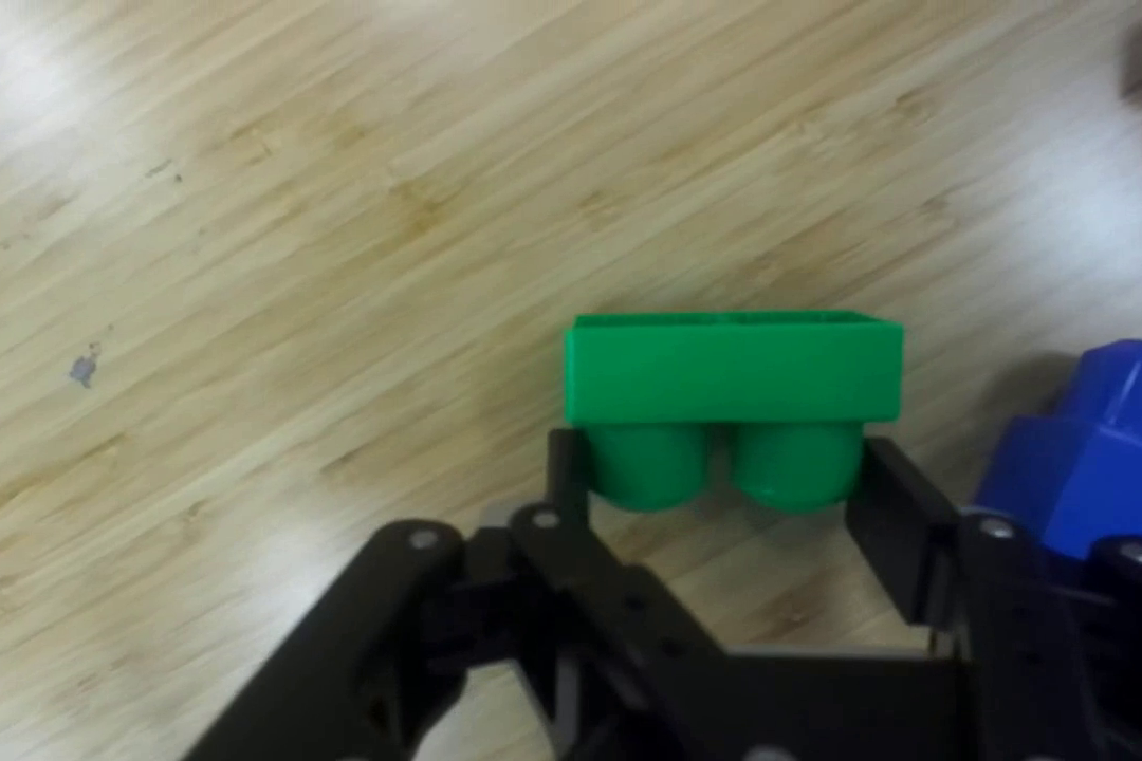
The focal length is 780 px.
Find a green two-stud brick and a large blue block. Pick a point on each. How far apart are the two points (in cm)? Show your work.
Green two-stud brick: pixel (779, 378), depth: about 13.5 cm
Large blue block: pixel (1141, 463), depth: about 14.1 cm
Gap across the image: about 6.9 cm
Depth gap = 14.1 - 13.5 = 0.6 cm
Straight-line distance = sqrt(gap across the image^2 + depth gap^2) = sqrt(6.9^2 + 0.6^2) = 6.9 cm
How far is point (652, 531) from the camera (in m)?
0.176
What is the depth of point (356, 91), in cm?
17.4
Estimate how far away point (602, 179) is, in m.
0.172
